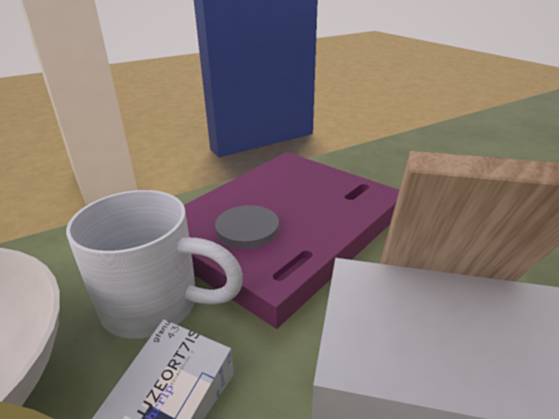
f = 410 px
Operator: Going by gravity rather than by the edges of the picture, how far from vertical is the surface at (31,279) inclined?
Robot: 23°
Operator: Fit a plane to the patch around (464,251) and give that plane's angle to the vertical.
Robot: 30°
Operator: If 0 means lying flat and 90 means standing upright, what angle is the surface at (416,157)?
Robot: 30°
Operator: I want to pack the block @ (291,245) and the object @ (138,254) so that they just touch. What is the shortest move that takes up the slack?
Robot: 0.5 cm
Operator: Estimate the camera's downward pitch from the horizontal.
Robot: 32°
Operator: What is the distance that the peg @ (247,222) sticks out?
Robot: 0.8 cm
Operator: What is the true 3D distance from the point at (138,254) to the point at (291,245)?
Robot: 12.5 cm
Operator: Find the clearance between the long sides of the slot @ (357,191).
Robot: 1.0 cm
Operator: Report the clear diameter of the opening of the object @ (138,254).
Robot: 6.9 cm
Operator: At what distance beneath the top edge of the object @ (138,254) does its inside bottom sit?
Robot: 7.0 cm
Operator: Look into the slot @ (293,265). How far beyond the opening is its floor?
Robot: 0.7 cm
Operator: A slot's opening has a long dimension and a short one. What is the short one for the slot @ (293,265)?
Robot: 1.0 cm
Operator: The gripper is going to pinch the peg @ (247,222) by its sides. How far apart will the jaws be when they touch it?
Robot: 5.3 cm
